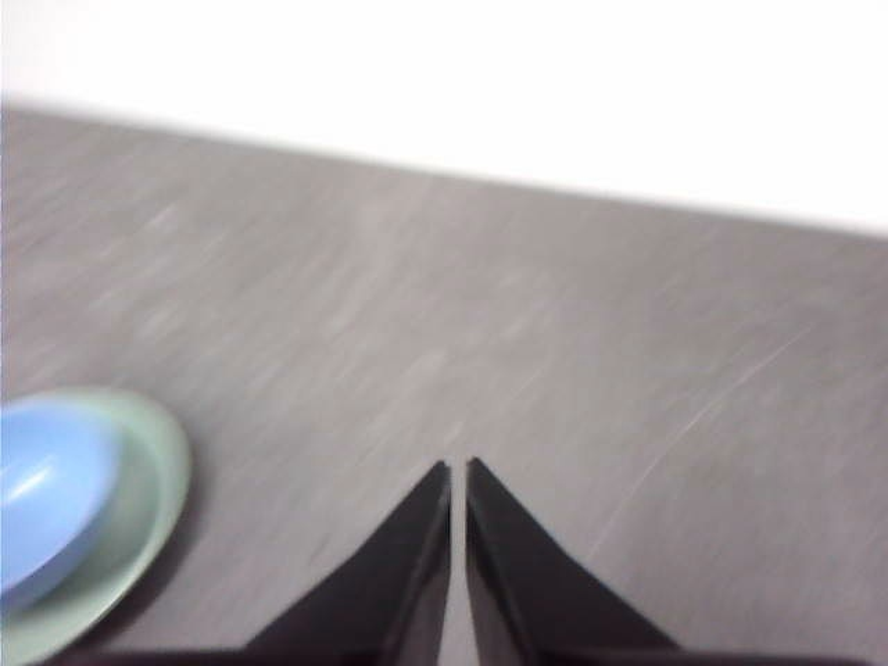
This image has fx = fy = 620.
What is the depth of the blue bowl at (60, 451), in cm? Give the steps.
Physical size ≈ 11.4 cm
Edge pixels: (60, 403), (60, 582)
Apparent size = 582 - 403 = 179 px
Distance = focal length × physical size / apparent size = 620 × 11.4 / 179 = 39.5 cm
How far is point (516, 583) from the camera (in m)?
0.078
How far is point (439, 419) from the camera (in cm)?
49.7
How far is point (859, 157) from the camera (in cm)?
67.1
